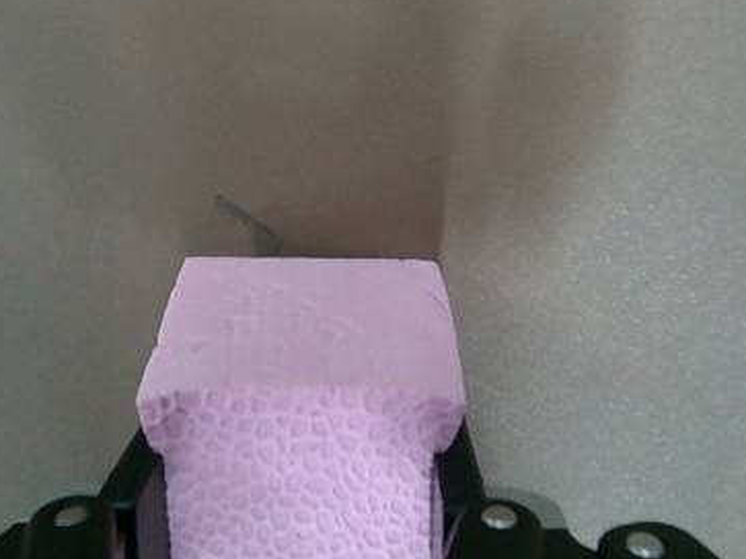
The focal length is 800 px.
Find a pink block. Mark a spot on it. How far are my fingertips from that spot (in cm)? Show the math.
Where the fingertips would meet: pixel (305, 478), depth ≈ 16.4 cm
Pink block: pixel (301, 393), depth ≈ 13.4 cm
Forward = object depth − fingertip depth = 13.4 − 16.4 = -3.0 cm
Right of the fingertips ≈ 0.1 cm
Down from the fingertips ≈ -2.6 cm
Total distance = √(forward² + right² + down²) = √((-3.0)² + 0.1² + (-2.6)²) = 4.0 cm
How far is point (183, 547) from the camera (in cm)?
13.8
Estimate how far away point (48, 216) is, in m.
0.21
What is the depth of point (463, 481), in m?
0.13
